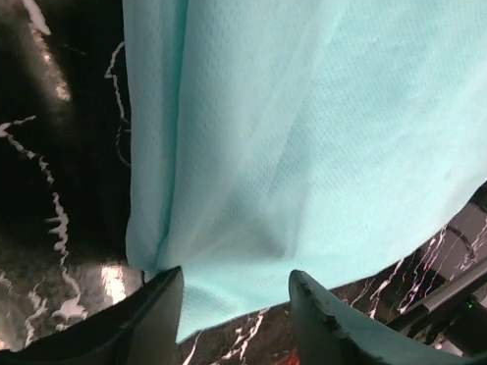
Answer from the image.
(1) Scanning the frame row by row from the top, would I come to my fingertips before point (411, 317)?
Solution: yes
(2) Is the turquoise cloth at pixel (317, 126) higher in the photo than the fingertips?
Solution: yes
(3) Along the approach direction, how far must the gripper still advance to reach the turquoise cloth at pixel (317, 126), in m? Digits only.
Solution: 0.023
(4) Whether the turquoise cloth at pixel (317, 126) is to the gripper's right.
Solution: yes
